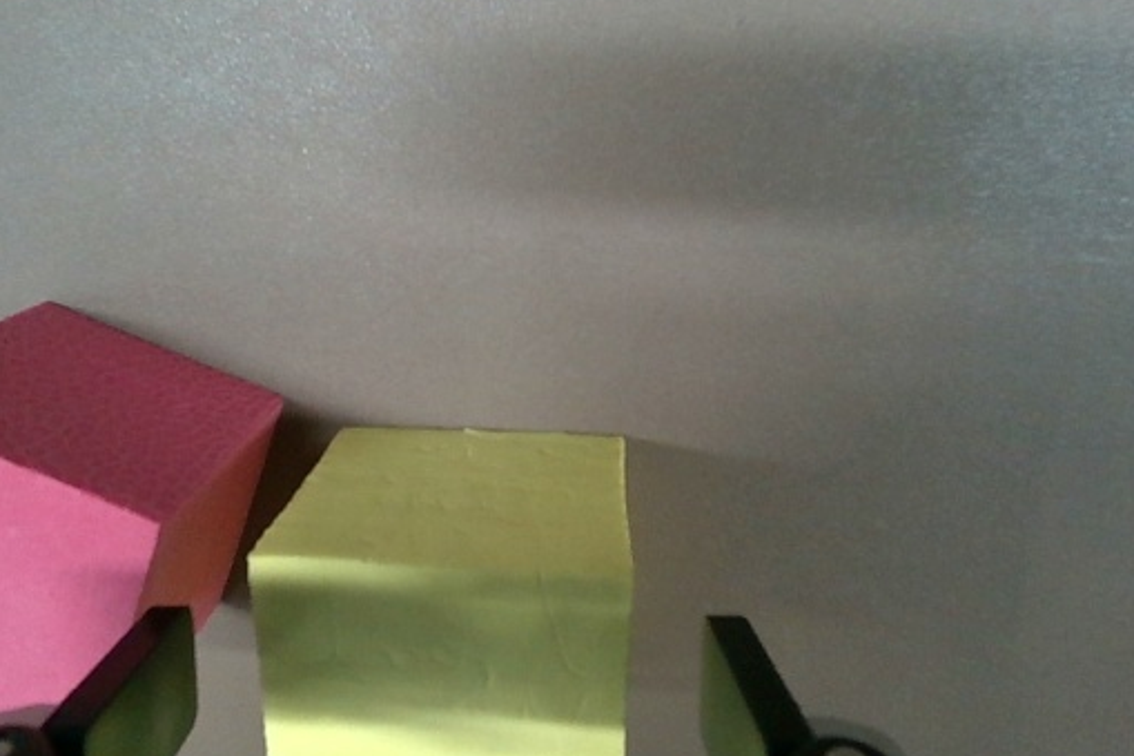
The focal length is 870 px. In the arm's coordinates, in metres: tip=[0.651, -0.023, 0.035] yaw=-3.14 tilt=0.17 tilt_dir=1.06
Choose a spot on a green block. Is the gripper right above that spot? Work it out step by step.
Green block: at (440, 580)
Going straight down, the gripper lands at: (449, 659)
Gap right in the image ≈ 0.001 m
Gap up in the image ≈ 0.027 m
Image right, in the arm's axes = (cos(yaw), sin(yaw)) = (cos(-3.14), sin(-3.14)) = (-1.000, -0.002)
Image up, in the arm's axes = (-sin(yaw), cos(yaw)) = (0.002, -1.000)
Move = gap right × image right + gap up × image up = 0.001 × (-1.000, -0.002) + 0.027 × (0.002, -1.000) = (-0.001, -0.027) m
New position = tip + move = (0.651, -0.023) + (-0.001, -0.027) = (0.650, -0.050) m
Distance to move = √((-0.001)² + (-0.027)²) = 0.027 m
Lined up (within 0.02 m)? 0.027 ≥ 0.02, so no
